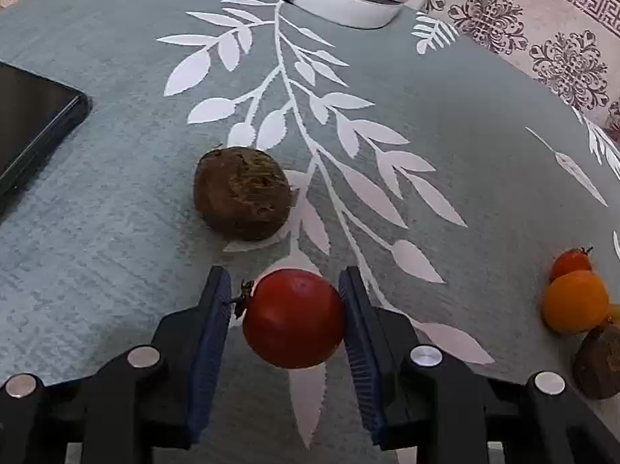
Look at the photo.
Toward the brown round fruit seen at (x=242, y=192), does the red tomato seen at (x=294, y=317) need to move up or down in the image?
Up
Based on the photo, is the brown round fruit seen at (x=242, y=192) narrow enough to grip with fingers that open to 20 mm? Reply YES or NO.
NO
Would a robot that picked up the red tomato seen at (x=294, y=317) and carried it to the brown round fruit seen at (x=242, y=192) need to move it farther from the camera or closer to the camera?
Farther
